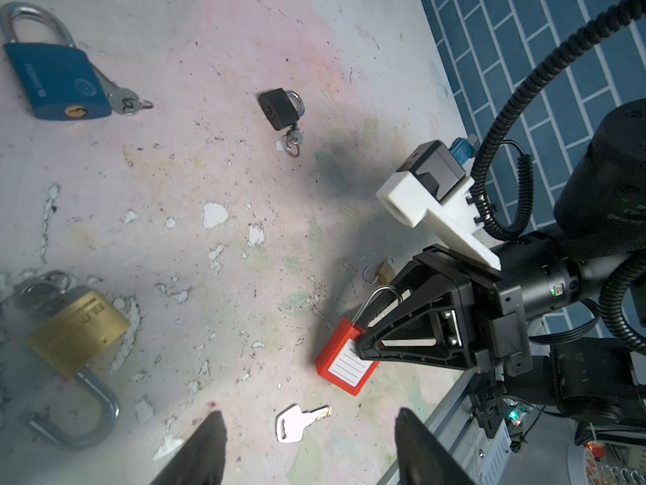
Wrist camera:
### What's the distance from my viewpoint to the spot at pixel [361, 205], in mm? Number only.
325

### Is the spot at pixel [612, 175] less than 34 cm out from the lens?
yes

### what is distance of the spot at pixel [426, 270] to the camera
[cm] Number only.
22.3

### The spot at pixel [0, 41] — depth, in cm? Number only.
15.2

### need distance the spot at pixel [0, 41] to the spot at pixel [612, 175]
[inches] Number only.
13.4

